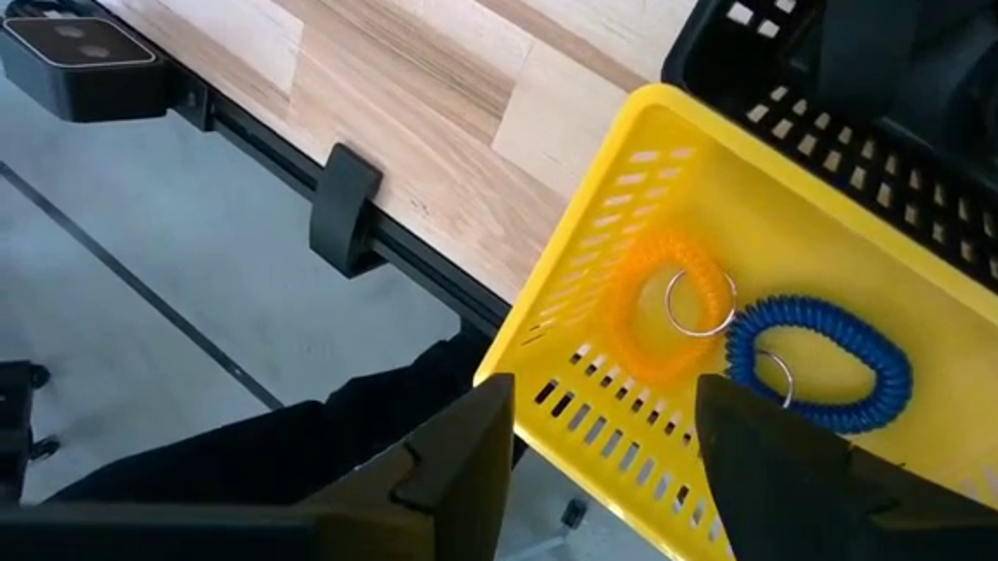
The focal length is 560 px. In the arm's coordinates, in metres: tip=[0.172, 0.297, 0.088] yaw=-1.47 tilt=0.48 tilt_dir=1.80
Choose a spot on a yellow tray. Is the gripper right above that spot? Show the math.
Yellow tray: at (978, 418)
Going straight down, the gripper lands at: (719, 250)
Offset right in the picture ≈ 0.083 m
Offset up in the picture ≈ -0.042 m
Picture right, in the arm's axes = (cos(yaw), sin(yaw)) = (cos(-1.47), sin(-1.47)) = (0.101, -0.995)
Picture up, in the arm's axes = (-sin(yaw), cos(yaw)) = (0.995, 0.101)
Move = offset right × picture right + offset up × picture up = 0.083 × (0.101, -0.995) + (-0.042) × (0.995, 0.101) = (-0.033, -0.087) m
Target = tip + move = (0.172, 0.297) + (-0.033, -0.087) = (0.139, 0.210) m
Distance to move = √((-0.033)² + (-0.087)²) = 0.093 m
Lined up (within 0.02 m)? 0.093 ≥ 0.02, so no
